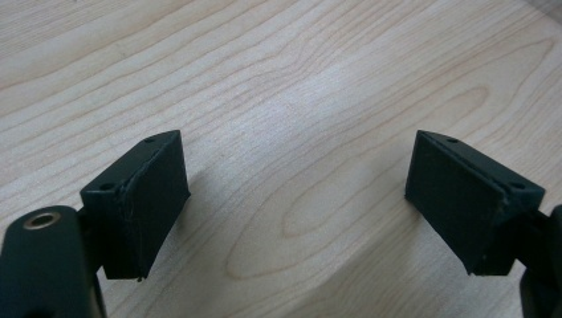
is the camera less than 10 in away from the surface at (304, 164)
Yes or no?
Yes

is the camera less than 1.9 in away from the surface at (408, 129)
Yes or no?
No

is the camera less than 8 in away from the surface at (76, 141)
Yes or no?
Yes

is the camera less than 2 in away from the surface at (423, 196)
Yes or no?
No

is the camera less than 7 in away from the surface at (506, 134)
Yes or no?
Yes

